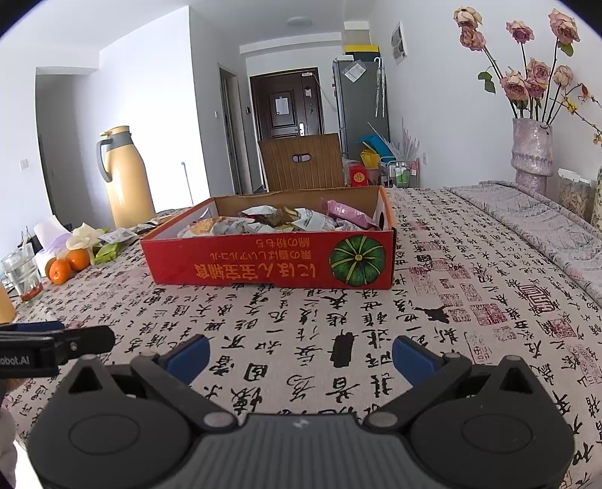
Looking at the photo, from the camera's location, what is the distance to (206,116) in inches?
103.51

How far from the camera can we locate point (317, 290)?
31.5 centimetres

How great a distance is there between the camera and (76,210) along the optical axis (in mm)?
2917

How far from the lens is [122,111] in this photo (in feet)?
7.643

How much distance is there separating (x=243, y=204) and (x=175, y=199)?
8.973 feet

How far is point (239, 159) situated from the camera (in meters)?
3.808

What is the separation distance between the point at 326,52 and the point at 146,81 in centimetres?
300.6

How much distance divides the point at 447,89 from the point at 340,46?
365.9 centimetres

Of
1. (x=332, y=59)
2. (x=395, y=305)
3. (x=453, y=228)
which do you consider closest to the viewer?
(x=395, y=305)

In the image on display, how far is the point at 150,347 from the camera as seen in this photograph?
248mm

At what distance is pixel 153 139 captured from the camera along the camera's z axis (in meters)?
2.511

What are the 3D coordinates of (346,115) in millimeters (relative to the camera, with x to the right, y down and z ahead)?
(493, -1736, 2743)

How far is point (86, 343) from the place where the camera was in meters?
0.140

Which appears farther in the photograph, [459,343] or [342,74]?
[342,74]

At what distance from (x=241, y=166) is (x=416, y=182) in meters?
2.720

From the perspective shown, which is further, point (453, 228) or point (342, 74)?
point (342, 74)

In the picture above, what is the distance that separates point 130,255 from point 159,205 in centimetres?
279.7

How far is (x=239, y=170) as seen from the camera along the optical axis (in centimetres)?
382.6

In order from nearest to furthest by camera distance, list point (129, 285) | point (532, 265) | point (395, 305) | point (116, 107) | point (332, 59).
point (395, 305)
point (532, 265)
point (129, 285)
point (116, 107)
point (332, 59)

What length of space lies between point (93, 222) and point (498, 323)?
13.748ft

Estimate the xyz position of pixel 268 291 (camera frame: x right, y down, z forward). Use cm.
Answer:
(-3.9, 2.3, 32.6)

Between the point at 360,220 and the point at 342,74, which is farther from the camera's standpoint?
the point at 342,74

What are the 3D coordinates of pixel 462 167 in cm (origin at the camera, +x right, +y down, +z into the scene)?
(83.2, -54.2, 120.5)
